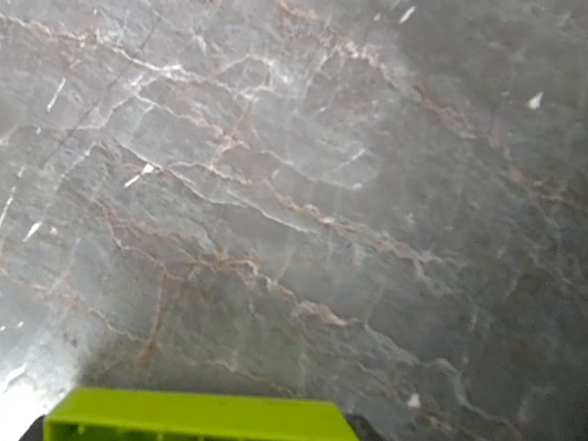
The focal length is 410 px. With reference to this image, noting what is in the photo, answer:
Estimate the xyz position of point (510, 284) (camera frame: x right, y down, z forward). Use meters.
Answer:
(0.053, 0.015, 0.121)

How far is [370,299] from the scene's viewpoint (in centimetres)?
11.3

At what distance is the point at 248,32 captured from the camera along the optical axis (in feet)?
0.353

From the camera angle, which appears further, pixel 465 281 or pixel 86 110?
pixel 465 281

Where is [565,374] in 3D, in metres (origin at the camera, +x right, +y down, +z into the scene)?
(0.066, 0.036, 0.124)

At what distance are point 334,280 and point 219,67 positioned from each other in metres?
0.061

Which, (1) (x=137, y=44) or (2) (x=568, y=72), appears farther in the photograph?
(2) (x=568, y=72)

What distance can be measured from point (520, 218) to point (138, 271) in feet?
0.328

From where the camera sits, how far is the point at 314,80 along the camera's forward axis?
111 mm

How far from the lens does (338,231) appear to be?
0.112 metres

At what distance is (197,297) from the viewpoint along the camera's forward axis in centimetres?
10.4

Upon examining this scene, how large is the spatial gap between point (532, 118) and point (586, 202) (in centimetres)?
2.4

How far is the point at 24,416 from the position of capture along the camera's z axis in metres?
0.093

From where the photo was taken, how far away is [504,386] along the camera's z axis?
120mm

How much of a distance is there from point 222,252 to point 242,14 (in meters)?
0.060

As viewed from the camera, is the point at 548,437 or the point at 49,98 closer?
the point at 49,98

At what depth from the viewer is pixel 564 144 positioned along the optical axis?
0.410ft

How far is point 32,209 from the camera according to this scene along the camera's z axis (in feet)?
0.310

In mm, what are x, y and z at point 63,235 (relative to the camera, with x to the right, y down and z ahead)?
(-60, 4, 96)

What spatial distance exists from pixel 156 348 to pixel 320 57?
0.083 m

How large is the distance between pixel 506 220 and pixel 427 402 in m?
0.048
